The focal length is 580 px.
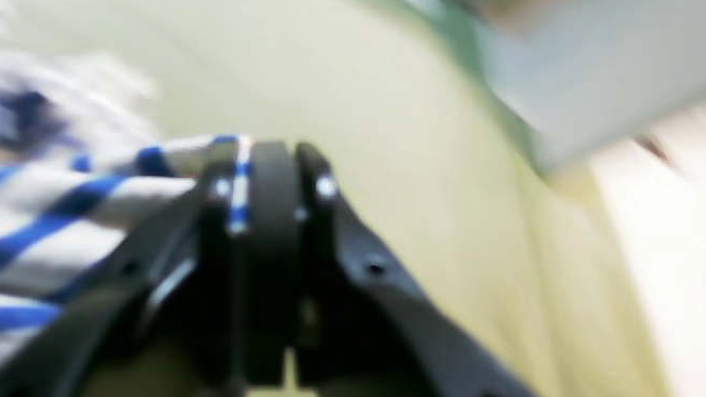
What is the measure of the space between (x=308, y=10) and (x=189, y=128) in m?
0.23

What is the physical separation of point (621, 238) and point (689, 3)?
268 millimetres

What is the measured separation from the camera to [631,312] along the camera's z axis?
26.55 inches

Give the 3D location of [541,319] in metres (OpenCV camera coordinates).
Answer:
(0.166, 0.110, 0.557)

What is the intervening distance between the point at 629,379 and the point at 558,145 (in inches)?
10.72

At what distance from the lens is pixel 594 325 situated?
61.2 cm

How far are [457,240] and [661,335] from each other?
30.4cm

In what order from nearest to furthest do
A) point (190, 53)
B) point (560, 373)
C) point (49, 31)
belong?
point (49, 31) → point (190, 53) → point (560, 373)

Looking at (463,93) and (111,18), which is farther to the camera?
(463,93)

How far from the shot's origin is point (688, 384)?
671 mm

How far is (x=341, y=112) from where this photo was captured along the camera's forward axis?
523 millimetres

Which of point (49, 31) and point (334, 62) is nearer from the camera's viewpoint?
point (49, 31)

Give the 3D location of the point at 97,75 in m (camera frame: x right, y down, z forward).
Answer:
(-0.168, -0.082, 0.361)

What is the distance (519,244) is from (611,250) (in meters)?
0.18

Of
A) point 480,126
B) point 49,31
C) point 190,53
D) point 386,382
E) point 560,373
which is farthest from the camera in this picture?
point 480,126

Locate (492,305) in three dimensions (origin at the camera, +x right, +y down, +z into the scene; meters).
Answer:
(0.116, 0.093, 0.521)

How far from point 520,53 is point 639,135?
0.647ft

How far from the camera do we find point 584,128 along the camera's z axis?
2.353 feet

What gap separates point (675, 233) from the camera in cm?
88.5

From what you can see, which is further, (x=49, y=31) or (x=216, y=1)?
(x=216, y=1)

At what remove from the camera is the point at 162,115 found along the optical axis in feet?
1.26

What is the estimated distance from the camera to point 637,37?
69.9 centimetres

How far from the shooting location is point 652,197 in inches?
35.57
